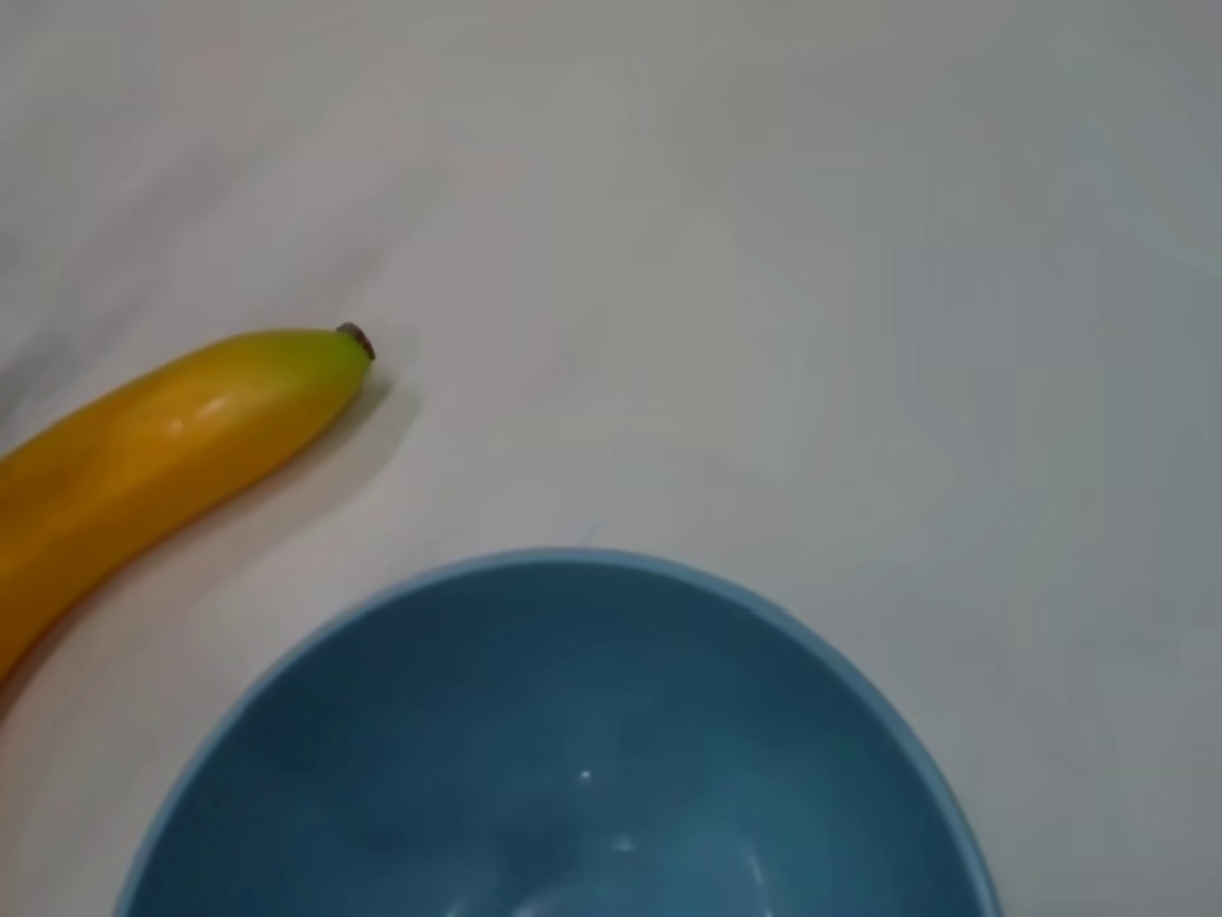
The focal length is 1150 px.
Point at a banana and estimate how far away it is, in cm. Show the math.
Location: (155, 459)
Opposite edges: (96, 399), (192, 523)
Span in the image = √((192 - 96)² + (523 - 399)²) = 157 px
Physical span ≈ 4.3 cm
Distance = focal length × physical span / span in the image = 1150 × 4.3 / 157 = 31.5 cm
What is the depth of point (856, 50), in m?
0.359
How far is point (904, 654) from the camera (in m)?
0.273
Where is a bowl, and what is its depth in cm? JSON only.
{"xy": [571, 765], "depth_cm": 25.2}
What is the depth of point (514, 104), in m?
0.387
